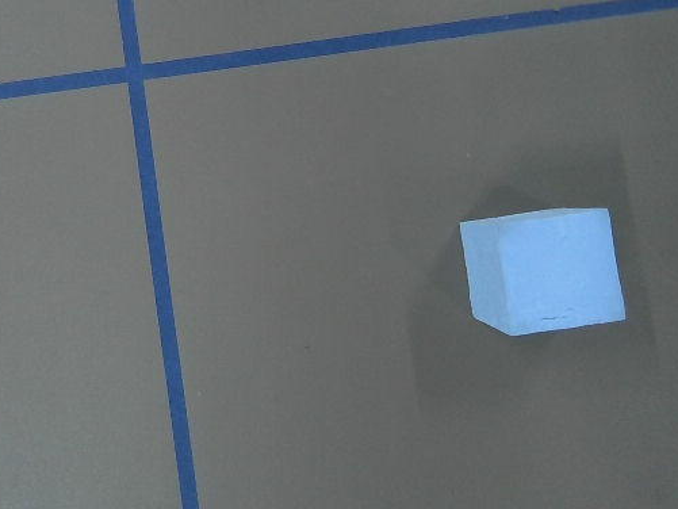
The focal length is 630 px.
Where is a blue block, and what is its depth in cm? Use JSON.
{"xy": [544, 271], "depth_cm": 32.6}
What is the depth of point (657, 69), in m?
0.392
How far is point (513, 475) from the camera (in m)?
0.384
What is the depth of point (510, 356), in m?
0.387
